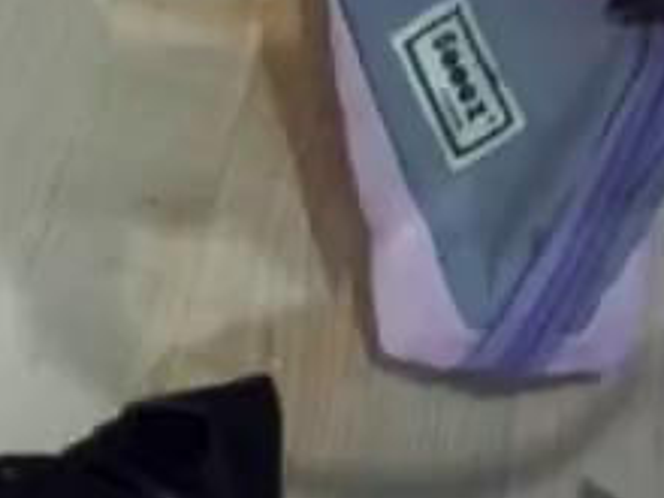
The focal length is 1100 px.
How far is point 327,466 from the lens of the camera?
27.0cm

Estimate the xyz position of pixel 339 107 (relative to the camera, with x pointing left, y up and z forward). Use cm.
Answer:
(-0.2, 4.1, 32.5)

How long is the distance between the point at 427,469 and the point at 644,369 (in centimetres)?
7.1

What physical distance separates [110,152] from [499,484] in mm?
136

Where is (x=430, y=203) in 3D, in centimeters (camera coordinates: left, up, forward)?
(-2.3, 1.1, 26.6)

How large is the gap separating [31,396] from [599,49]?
15.2 cm

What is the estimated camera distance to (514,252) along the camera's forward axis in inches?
9.89

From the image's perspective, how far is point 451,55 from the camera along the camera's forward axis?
10.53 inches

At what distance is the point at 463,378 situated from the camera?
0.954 ft

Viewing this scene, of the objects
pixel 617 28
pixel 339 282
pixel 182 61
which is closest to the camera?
pixel 617 28

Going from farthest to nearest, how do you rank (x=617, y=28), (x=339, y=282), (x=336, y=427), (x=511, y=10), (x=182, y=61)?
1. (x=182, y=61)
2. (x=339, y=282)
3. (x=336, y=427)
4. (x=511, y=10)
5. (x=617, y=28)

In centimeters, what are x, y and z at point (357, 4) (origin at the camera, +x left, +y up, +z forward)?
(-0.6, 6.2, 28.7)

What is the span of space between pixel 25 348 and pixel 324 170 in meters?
0.098

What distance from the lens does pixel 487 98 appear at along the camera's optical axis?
0.849 feet

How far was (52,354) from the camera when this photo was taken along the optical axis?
26.9 cm

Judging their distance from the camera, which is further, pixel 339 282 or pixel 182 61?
pixel 182 61

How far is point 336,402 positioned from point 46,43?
13.2 cm

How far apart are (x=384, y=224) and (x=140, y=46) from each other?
96 millimetres

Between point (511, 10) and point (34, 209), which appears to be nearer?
point (511, 10)

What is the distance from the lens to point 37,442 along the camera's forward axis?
0.846 feet

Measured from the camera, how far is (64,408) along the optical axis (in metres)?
0.262

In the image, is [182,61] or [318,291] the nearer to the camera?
[318,291]

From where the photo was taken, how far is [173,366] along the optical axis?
274 millimetres
